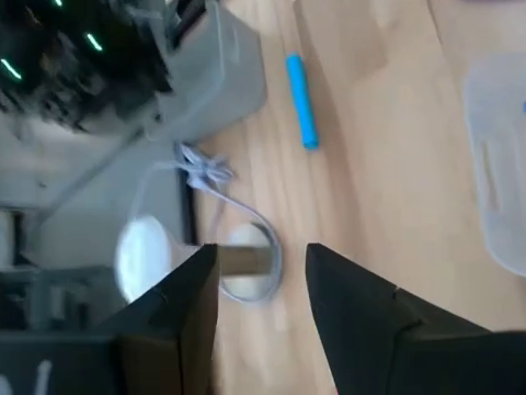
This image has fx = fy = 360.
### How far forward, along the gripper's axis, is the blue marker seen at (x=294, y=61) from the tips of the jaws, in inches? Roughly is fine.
14

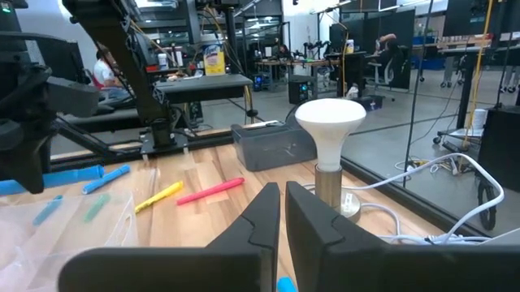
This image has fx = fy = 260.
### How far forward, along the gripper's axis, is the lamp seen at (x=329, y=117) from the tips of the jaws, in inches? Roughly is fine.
9

